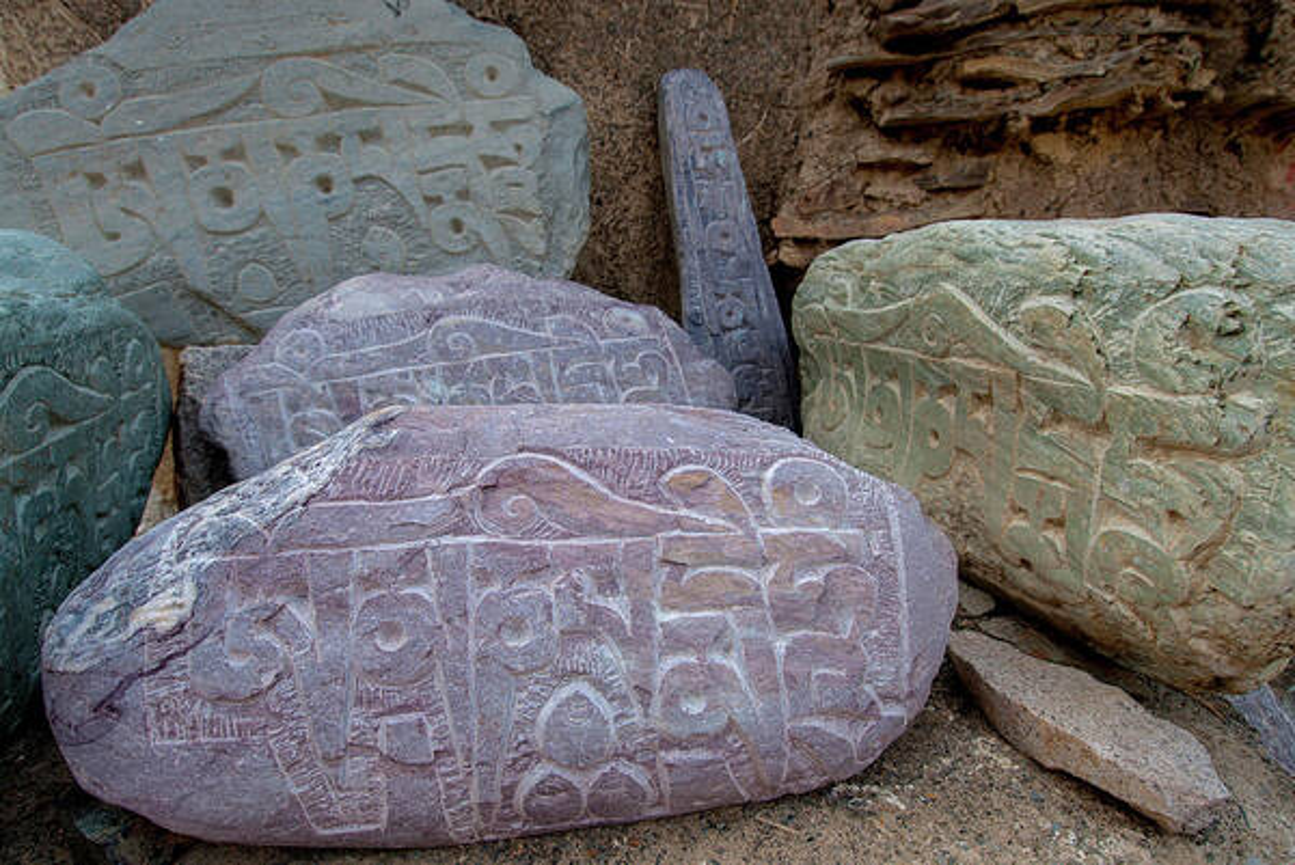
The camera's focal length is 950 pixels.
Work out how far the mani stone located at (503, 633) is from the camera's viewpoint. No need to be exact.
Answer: Roughly 40 centimeters.
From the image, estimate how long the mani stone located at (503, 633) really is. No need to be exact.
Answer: Roughly 39 centimeters.
